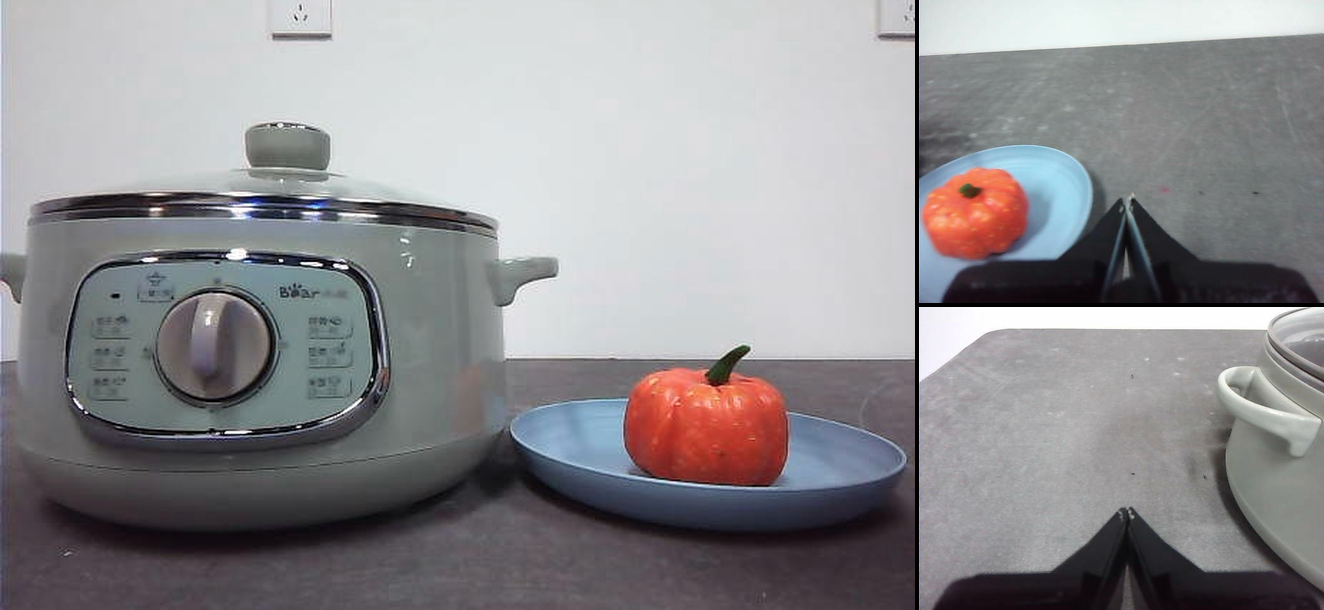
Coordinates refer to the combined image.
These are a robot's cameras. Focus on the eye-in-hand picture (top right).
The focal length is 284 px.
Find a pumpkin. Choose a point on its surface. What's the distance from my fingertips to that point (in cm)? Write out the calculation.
Where the fingertips would meet: pixel (1126, 205), depth ~ 13.4 cm
Pumpkin: pixel (976, 211), depth ~ 22.1 cm
Ahead = object depth - fingertip depth = 22.1 - 13.4 = 8.7 cm
Right of the fingertips ~ -11.6 cm
Down from the fingertips ~ 2.1 cm
Total distance = sqrt(ahead**2 + right**2 + down**2) = sqrt(8.7**2 + (-11.6)**2 + 2.1**2) = 14.7 cm
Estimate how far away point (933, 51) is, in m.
0.798
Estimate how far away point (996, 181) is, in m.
0.245
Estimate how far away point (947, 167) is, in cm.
32.0
